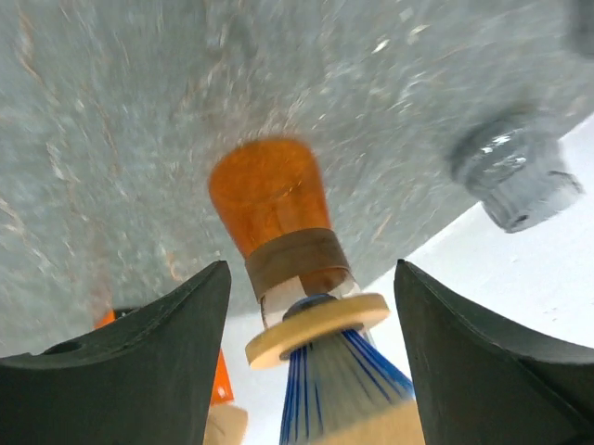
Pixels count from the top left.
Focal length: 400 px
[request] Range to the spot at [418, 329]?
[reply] Maybe 11.5 cm.
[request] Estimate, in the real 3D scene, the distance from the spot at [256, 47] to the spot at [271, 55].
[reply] Looks like 1.1 cm.
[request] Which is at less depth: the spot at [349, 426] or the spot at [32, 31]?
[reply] The spot at [32, 31] is the nearer one.
